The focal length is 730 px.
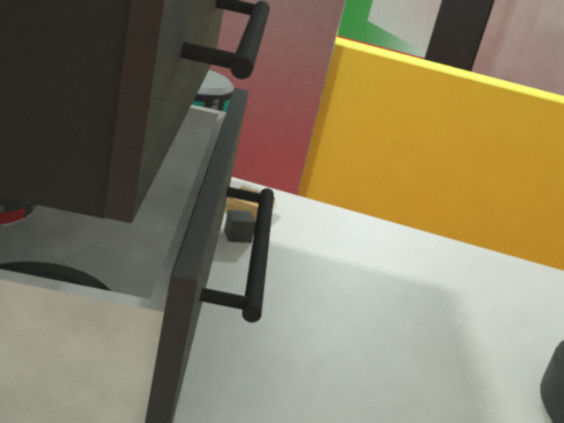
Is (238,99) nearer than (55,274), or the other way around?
(55,274)

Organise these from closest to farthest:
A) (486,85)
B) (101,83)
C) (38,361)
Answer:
1. (101,83)
2. (38,361)
3. (486,85)

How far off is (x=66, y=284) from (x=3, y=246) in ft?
0.689

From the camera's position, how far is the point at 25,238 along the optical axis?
0.532 meters

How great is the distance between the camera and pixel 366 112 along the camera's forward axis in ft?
6.512

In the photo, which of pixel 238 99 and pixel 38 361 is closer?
pixel 38 361

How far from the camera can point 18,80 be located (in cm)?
28.5

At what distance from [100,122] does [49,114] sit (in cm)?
2.0

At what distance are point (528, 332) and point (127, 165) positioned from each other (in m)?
0.425

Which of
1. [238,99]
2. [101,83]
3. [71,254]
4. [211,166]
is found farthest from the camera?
[238,99]

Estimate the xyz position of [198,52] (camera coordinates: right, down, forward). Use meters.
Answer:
(-0.040, -0.076, 0.351)

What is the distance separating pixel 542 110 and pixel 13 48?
1799 millimetres

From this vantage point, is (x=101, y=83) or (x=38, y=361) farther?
(x=38, y=361)

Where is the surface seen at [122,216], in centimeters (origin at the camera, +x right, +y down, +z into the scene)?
(-6.7, 0.2, 30.6)

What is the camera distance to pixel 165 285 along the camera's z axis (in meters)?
0.348

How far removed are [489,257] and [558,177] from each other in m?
1.343

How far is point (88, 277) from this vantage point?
0.461 metres

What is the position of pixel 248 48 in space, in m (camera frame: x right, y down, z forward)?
(-0.017, -0.080, 0.362)

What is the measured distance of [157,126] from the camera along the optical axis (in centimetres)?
32.2

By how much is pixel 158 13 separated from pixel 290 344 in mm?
303

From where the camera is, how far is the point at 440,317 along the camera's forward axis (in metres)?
0.597

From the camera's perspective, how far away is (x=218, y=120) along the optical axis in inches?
22.71

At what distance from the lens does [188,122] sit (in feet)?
1.952
